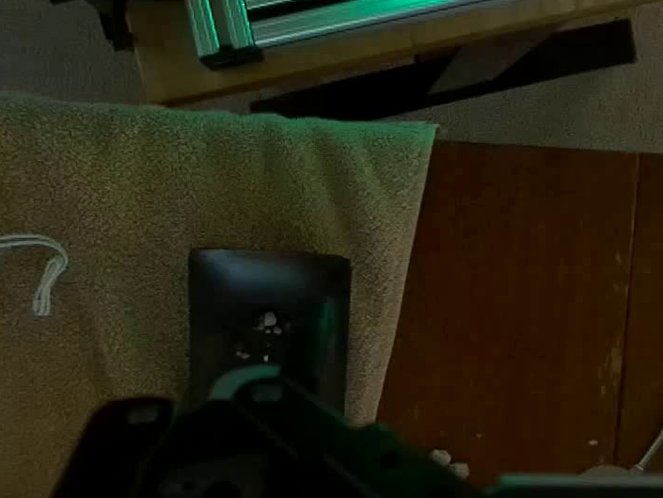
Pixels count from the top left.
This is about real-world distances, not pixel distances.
point column 614, row 272 distance from point column 543, row 329: 6.2 centimeters
measured distance point column 256, row 122 to point column 441, row 396: 22.1 centimeters
point column 441, row 396 depth estimate: 46.8 centimeters
point column 455, row 39 depth value: 46.3 centimeters
camera range to point column 256, row 122: 44.8 centimeters
point column 543, row 329 camera range: 46.4 centimeters
viewer distance to point column 337, row 387: 44.9 centimeters
